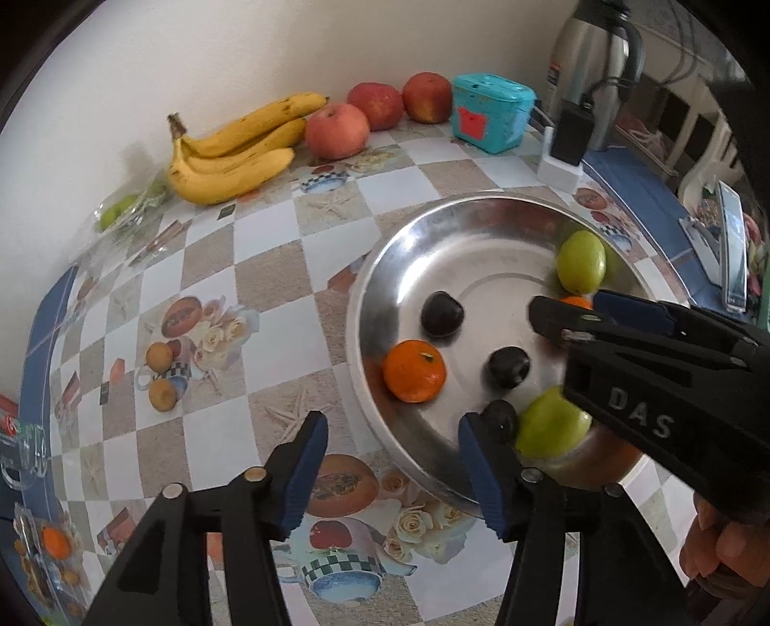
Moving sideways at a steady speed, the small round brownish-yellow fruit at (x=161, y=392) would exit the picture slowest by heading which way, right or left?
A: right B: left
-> A
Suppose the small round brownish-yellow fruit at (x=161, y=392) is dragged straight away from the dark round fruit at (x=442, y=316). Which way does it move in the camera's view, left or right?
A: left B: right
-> A
